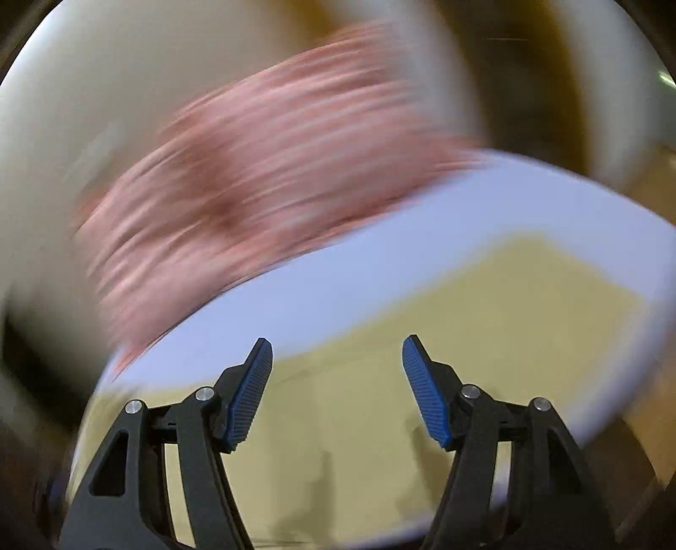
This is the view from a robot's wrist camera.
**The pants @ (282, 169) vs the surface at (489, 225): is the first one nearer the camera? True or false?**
false

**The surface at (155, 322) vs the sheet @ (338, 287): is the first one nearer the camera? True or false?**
false

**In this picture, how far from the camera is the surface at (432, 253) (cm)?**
Roughly 27.2cm from the viewpoint.

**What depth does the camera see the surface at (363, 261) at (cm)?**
Maybe 32.1cm.

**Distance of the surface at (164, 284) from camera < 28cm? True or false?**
false

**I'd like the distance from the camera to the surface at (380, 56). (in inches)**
The camera is 12.9in from the surface at (380, 56).

